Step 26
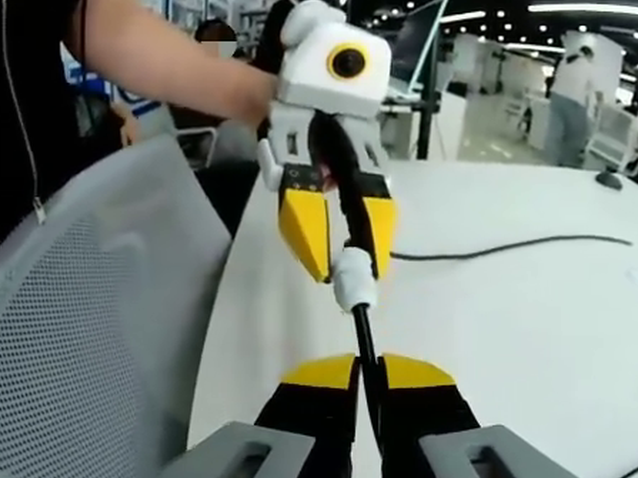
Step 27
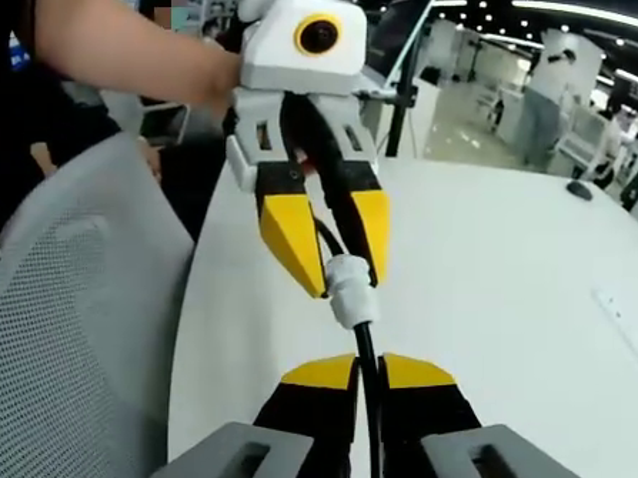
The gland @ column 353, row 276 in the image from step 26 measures 2.0 centimetres across.
